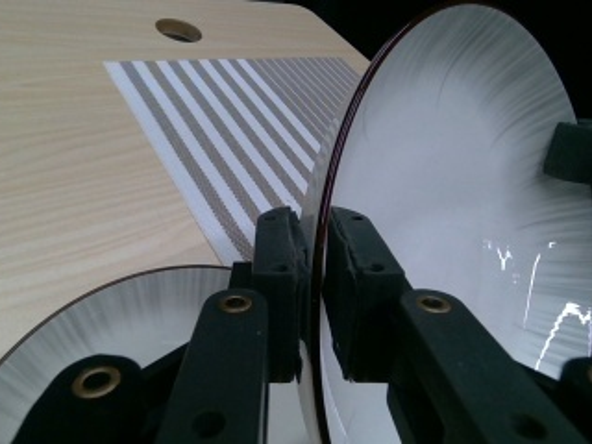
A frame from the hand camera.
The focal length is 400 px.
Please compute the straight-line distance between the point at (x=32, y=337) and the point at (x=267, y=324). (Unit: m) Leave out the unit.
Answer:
0.130
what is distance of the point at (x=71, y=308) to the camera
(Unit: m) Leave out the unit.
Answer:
0.159
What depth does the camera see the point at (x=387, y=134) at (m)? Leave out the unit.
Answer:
0.138
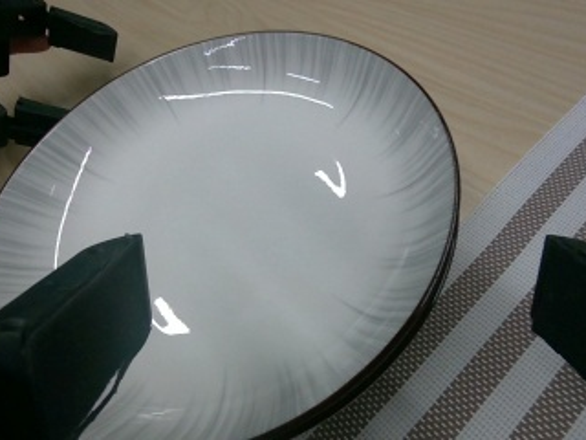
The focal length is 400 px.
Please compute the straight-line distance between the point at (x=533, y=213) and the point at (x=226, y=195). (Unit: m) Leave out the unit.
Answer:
0.139
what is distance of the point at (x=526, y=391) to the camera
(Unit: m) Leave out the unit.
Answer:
0.133
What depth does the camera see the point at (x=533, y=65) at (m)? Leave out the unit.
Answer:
0.214
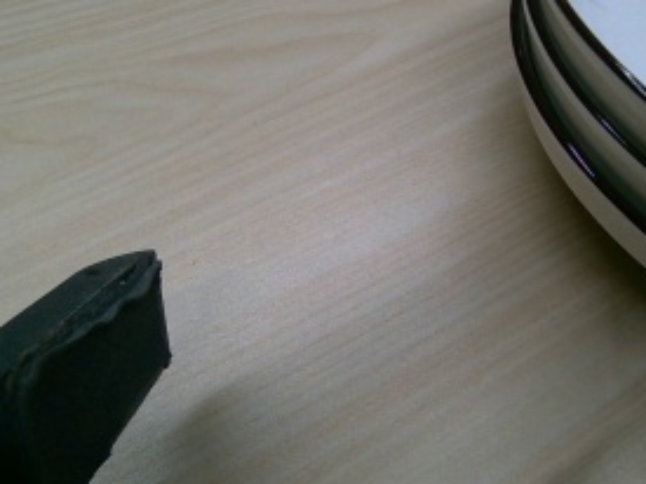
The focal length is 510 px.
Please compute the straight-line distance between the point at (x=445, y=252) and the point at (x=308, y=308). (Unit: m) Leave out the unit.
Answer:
0.037
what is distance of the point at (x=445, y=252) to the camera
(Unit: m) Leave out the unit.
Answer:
0.128
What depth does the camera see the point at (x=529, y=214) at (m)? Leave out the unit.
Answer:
0.133
